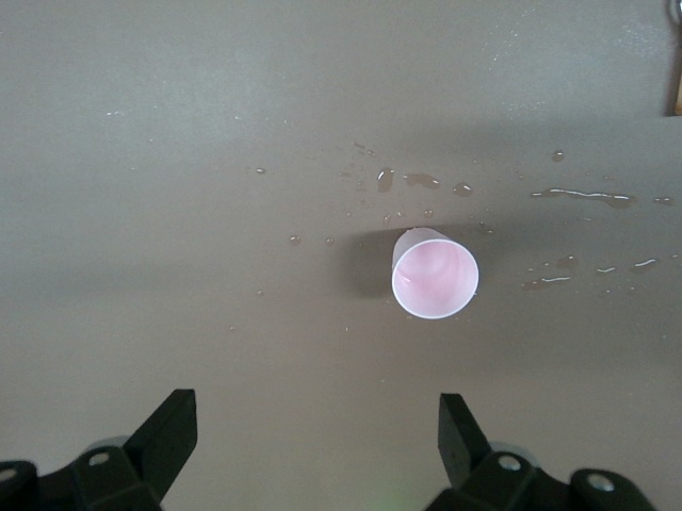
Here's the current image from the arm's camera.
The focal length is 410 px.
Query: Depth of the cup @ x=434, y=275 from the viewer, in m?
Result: It's roughly 0.444 m from the lens.
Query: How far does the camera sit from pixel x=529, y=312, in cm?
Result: It's 47.4 cm away.
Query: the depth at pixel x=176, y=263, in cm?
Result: Maybe 45.6 cm.
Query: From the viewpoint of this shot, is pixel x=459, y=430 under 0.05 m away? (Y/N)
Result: N
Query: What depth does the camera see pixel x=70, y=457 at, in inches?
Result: The camera is 21.7 in from pixel x=70, y=457.
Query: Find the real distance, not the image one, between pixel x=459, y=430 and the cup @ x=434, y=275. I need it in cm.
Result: approx 32.9 cm
